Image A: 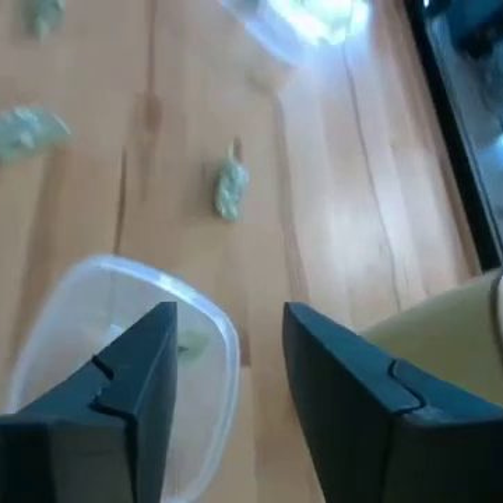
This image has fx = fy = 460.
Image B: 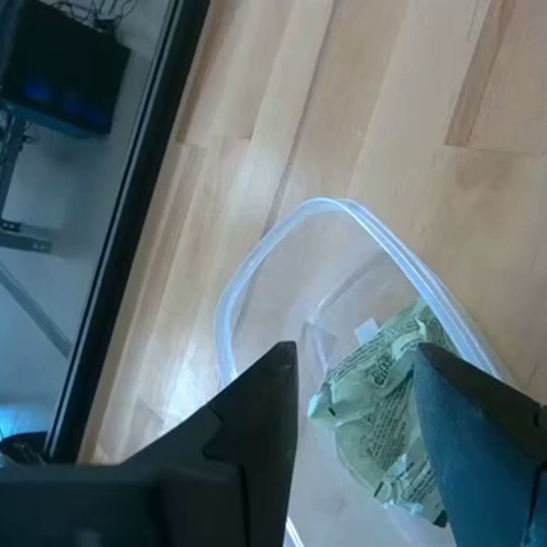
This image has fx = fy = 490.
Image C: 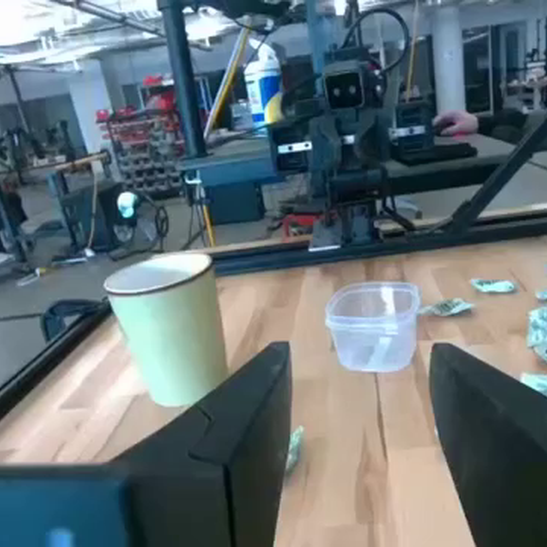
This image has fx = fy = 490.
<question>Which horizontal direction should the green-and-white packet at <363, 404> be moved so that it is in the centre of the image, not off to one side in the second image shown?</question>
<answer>Left.</answer>
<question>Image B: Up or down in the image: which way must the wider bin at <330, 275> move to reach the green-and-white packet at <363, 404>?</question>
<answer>Down.</answer>
